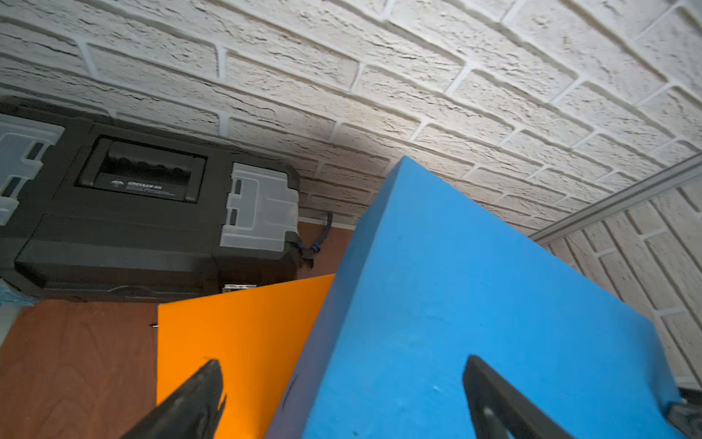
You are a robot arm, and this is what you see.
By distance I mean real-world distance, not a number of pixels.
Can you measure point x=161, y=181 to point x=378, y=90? Close to 32.8 cm.
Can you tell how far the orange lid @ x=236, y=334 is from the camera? Depth: 22.5 cm.
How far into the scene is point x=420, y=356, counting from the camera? About 17.1 cm from the camera.
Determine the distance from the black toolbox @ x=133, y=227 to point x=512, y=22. Estimated: 51.2 cm.
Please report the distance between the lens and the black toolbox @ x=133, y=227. The camera is 29.2 cm from the black toolbox @ x=133, y=227.
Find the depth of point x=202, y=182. Roughly 34.5 cm.
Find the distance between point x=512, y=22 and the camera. Somewhere near 30.0 cm.
